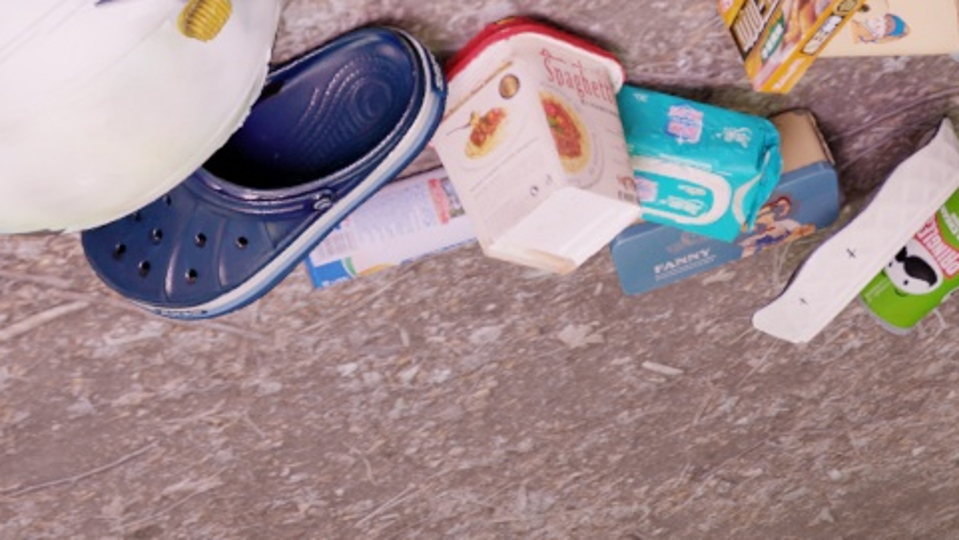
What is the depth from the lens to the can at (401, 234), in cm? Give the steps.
Edge pixels: (307, 266), (469, 219)
Real size across the view ~ 11.2 cm
Size in pixels = sqrt((469 - 307)**2 + (266 - 219)**2) = 169 px
Focal length ~ 1830 px
Distance = focal length * real size / size in pixels = 1830 * 11.2 / 169 = 121.3 cm
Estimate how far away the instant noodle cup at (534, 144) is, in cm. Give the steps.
Edge pixels: (534, 18), (534, 269)
Real size across the view ~ 15.4 cm
Size in pixels = 269 - 18 = 251 px
Distance = focal length * real size / size in pixels = 1830 * 15.4 / 251 = 112.3 cm
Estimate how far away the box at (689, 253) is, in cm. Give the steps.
Edge pixels: (610, 254), (837, 173)
Real size across the view ~ 17.2 cm
Size in pixels = sqrt((837 - 610)**2 + (254 - 173)**2) = 241 px
Distance = focal length * real size / size in pixels = 1830 * 17.2 / 241 = 130.6 cm
